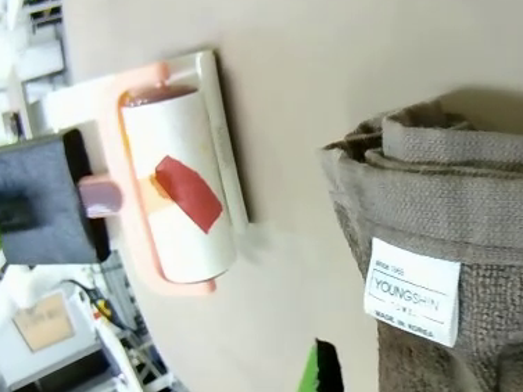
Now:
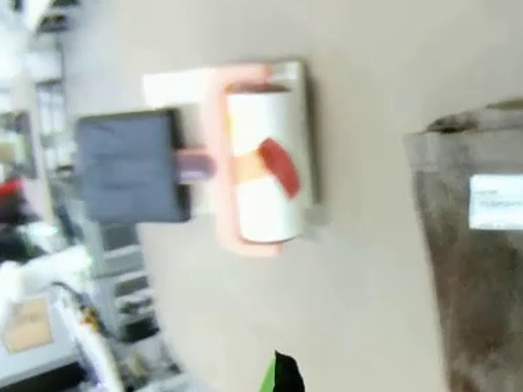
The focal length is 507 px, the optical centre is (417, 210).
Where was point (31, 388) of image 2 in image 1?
[59, 380]
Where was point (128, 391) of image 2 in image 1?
[145, 381]
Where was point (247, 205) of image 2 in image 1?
[162, 238]
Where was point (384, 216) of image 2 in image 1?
[323, 245]
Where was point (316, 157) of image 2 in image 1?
[243, 167]
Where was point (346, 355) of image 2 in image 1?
out of view
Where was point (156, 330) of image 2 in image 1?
hidden
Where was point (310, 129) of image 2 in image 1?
[231, 134]
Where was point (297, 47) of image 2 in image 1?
[206, 33]
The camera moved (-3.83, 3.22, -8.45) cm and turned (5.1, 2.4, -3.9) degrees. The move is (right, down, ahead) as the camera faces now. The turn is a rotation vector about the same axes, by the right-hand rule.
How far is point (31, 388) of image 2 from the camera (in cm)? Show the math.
Match in image 1: (59, 380)
Lens distortion: too large to triangulate
Depth by eye ≈ 386.8 cm
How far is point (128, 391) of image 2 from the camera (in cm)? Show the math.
Match in image 1: (145, 381)
Lens distortion: too large to triangulate
Depth by eye ≈ 189.8 cm
